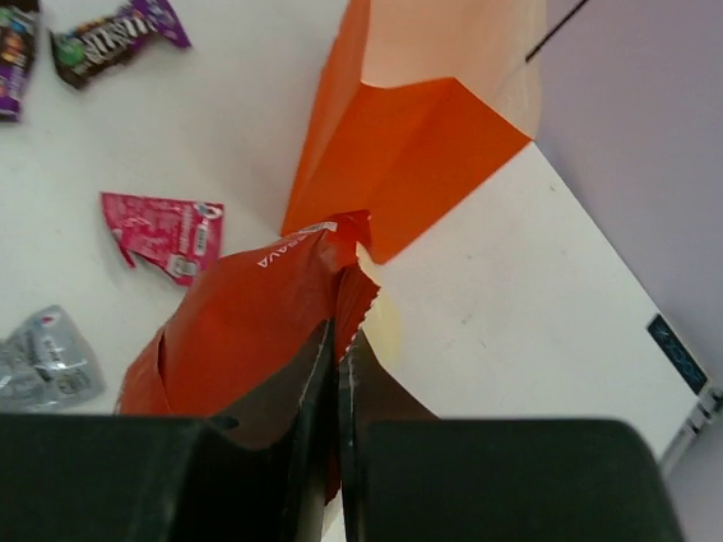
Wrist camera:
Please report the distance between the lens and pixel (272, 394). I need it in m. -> It's 0.09 m away.
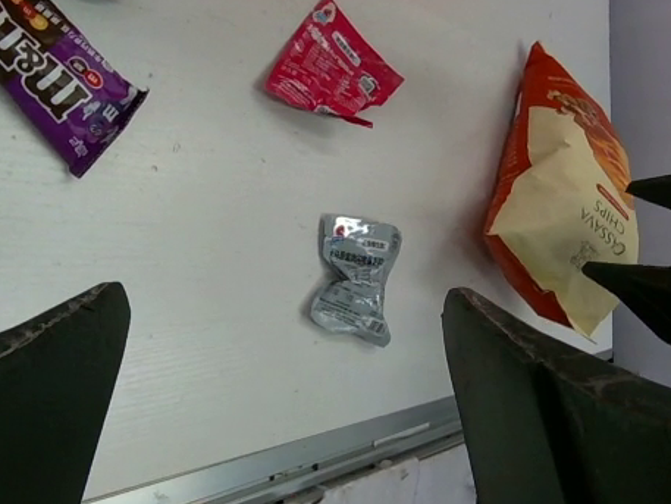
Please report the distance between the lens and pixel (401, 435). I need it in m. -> It's 0.51 m away.
